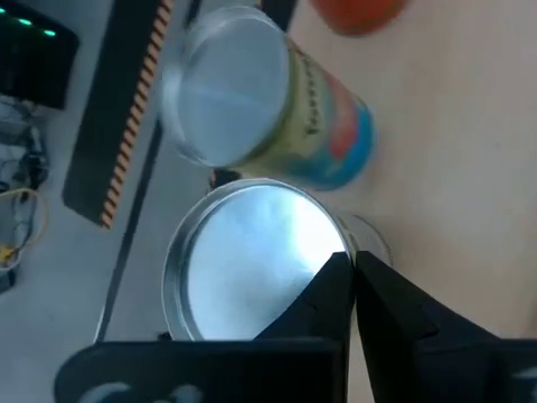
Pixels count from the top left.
Judging by the image, how wide do you think the newly placed can @ (265, 118) is? Answer: approx. 6.1 cm
Actual length of the newly placed can @ (265, 118), please. Answer: approx. 10.9 cm
How far away from the viewer does the silver lid @ (226, 83) sit? Answer: approx. 15.1 cm
Tell me the distance between the camera and the newly placed can @ (265, 118). Answer: approx. 13.9 cm
